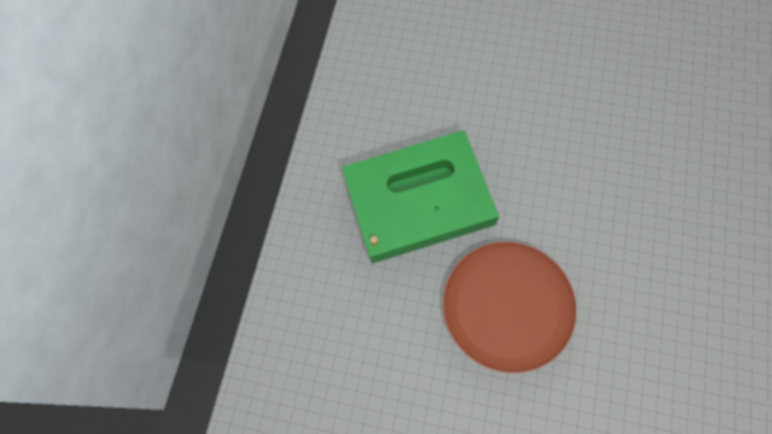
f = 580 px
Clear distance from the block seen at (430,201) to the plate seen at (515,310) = 2.4 centimetres
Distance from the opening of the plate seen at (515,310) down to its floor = 1.3 centimetres
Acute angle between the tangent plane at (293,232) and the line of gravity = 90°
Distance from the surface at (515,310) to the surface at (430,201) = 16.3 centimetres
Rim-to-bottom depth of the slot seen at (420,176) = 2.4 centimetres
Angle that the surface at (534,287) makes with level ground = 0°
